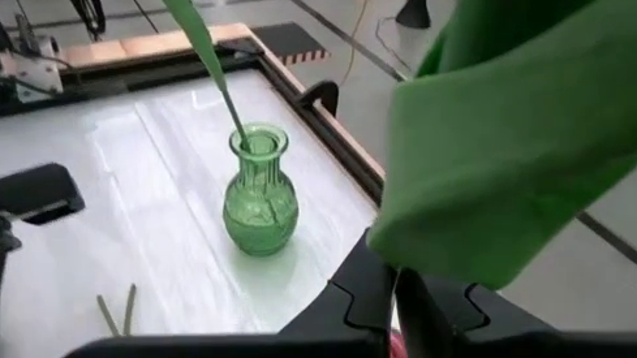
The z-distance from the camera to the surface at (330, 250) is 0.457 m.
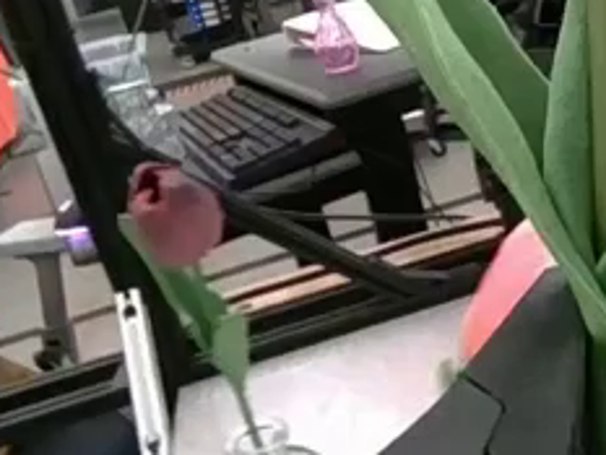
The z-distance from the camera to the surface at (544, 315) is 0.085 m.
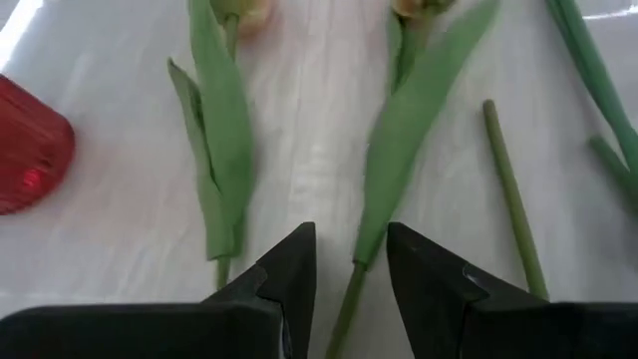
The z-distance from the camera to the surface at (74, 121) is 0.143 m.
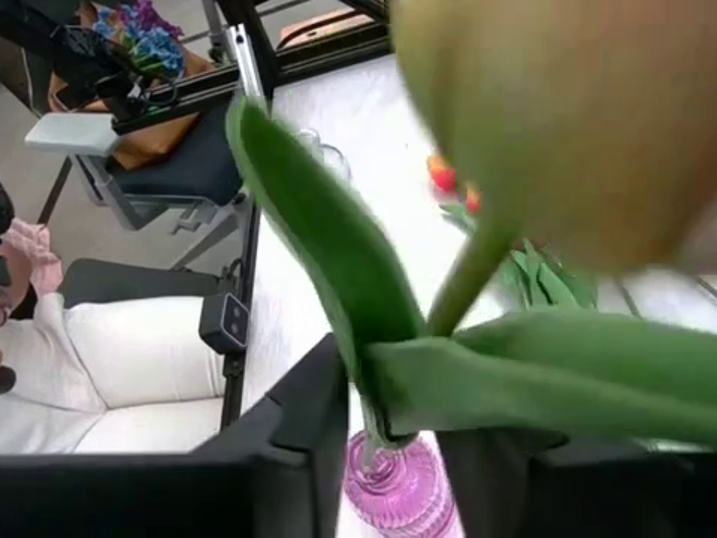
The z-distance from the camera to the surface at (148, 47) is 1.136 m.
